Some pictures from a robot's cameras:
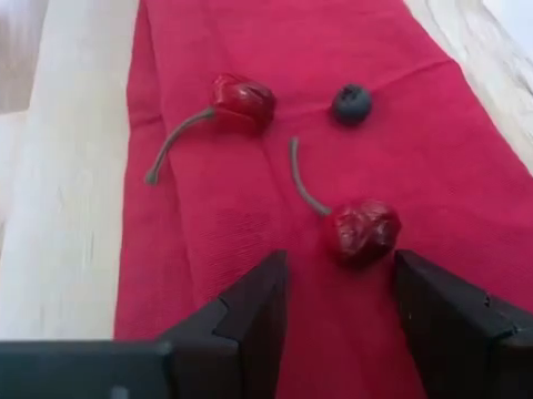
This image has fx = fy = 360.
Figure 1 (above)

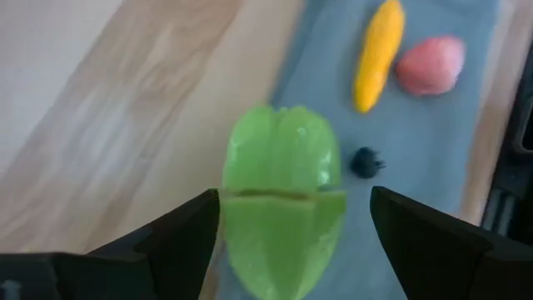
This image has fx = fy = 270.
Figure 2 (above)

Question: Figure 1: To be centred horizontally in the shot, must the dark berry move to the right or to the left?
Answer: left

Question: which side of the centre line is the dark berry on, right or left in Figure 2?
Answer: right

